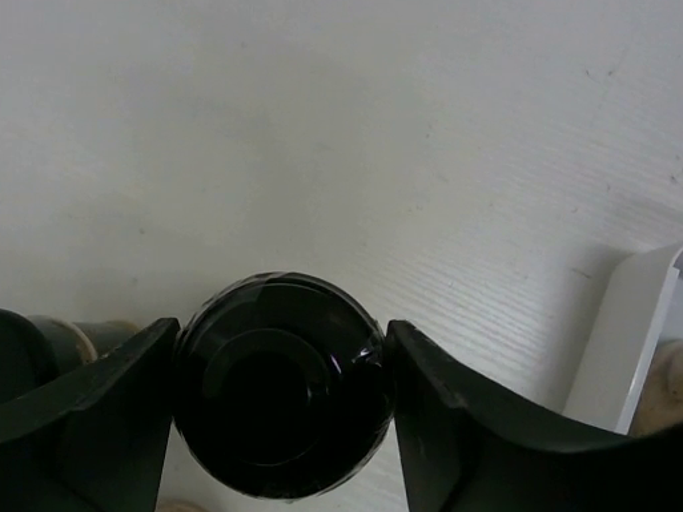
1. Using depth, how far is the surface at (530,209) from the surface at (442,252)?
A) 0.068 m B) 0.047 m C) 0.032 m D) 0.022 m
B
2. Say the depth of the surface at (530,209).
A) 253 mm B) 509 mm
A
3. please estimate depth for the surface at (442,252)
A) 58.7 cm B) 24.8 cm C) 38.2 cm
B
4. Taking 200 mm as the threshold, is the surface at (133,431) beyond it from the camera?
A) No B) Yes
A
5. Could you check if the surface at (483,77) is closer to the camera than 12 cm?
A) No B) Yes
A
